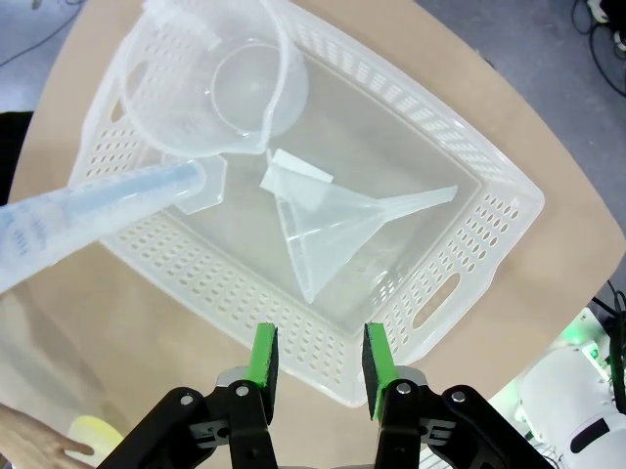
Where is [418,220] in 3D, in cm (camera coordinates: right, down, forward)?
(8.4, -1.8, 28.2)

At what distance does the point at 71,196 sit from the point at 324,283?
21.7 cm

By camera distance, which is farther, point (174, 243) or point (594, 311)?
point (594, 311)

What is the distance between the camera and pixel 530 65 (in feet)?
2.998

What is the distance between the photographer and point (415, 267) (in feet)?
0.972

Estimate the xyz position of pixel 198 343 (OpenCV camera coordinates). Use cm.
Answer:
(-12.4, 10.7, 35.1)

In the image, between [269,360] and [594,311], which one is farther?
[594,311]

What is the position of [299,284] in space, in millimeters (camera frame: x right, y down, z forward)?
(-14, 38, 313)

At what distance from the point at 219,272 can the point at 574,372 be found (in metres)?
0.490

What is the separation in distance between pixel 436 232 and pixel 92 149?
28.1cm

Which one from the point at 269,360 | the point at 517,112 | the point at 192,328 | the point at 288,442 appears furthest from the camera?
the point at 288,442

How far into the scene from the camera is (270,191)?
11.38 inches

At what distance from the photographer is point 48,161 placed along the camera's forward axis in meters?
0.304

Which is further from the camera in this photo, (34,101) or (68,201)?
(34,101)

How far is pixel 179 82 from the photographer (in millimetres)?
265

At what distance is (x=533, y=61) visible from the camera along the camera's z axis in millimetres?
906

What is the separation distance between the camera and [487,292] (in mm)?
296

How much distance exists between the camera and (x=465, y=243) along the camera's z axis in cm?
25.2

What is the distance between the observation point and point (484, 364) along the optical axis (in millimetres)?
322

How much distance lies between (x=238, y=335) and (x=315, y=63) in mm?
212

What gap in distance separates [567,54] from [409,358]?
1252 millimetres

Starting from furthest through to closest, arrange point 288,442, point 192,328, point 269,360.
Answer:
point 288,442 > point 192,328 > point 269,360

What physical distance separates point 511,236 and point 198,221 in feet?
0.825
